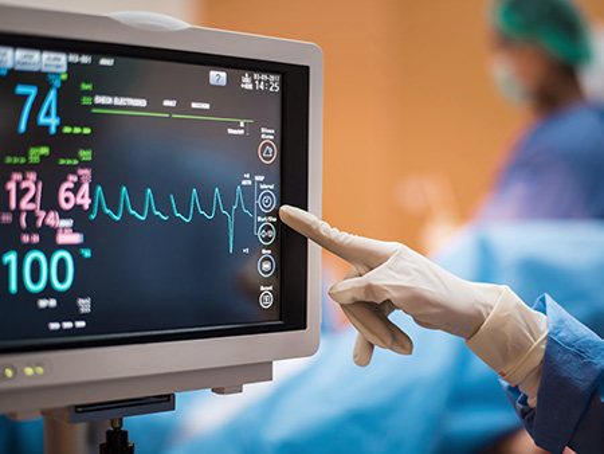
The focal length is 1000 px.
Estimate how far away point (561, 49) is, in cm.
203.5
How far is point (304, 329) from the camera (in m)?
0.75
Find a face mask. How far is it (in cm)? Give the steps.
Location: (508, 81)
Edge pixels: (495, 58), (521, 102)
Apparent size = √((521 - 495)² + (102 - 58)²) = 51 px
True size ≈ 11.6 cm
Distance = focal length × true size / apparent size = 1000 × 11.6 / 51 = 227.5 cm
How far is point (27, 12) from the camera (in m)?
0.65
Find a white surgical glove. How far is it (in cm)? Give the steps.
Location: (427, 302)
Edge pixels: (279, 214), (540, 356)
Apparent size = √((540 - 279)² + (356 - 214)²) = 297 px
True size ≈ 22.8 cm
Distance = focal length × true size / apparent size = 1000 × 22.8 / 297 = 76.8 cm
